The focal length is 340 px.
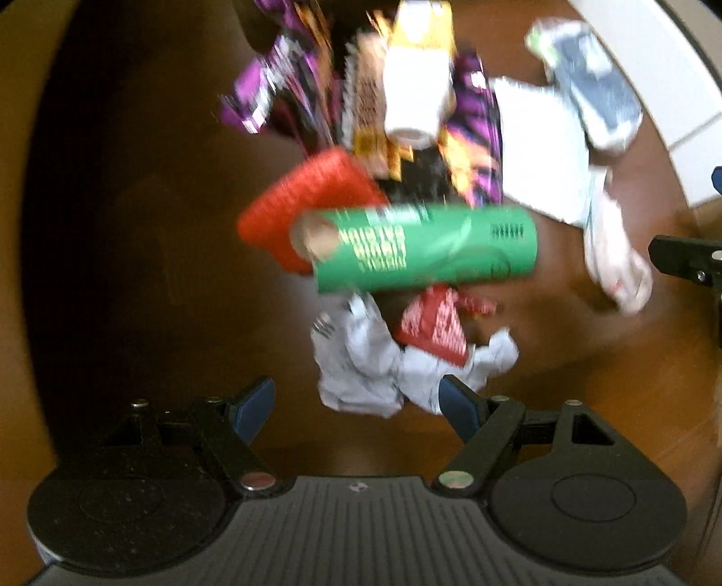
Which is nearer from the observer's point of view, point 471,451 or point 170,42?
point 471,451

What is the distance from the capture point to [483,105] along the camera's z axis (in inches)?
8.72

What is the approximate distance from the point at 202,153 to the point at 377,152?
165 mm

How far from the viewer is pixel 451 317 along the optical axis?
0.699 ft

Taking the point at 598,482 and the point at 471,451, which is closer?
the point at 598,482

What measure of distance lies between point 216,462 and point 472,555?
0.056 m

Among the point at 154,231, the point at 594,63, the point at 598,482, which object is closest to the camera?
the point at 598,482

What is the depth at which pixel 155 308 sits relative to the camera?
0.900ft

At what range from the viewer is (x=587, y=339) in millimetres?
218

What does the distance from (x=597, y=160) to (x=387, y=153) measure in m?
0.181

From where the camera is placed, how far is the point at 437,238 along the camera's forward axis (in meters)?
0.190

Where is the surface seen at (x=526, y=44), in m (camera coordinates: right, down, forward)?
(0.160, -0.242, 0.223)

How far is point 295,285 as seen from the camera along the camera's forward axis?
9.91 inches

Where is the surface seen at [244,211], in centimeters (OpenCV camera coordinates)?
(-9.3, -7.1, 26.0)

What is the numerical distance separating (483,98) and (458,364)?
0.206 meters

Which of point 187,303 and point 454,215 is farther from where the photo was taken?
point 187,303

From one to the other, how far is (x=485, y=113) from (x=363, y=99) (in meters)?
0.097

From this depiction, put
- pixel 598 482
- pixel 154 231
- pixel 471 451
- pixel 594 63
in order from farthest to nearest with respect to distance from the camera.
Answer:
1. pixel 154 231
2. pixel 594 63
3. pixel 471 451
4. pixel 598 482

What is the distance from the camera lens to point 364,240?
0.615 feet

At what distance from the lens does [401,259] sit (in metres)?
0.192

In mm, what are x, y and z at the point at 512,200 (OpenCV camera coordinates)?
(116, -73, 227)

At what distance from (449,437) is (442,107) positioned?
243 millimetres

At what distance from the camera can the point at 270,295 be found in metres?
0.254
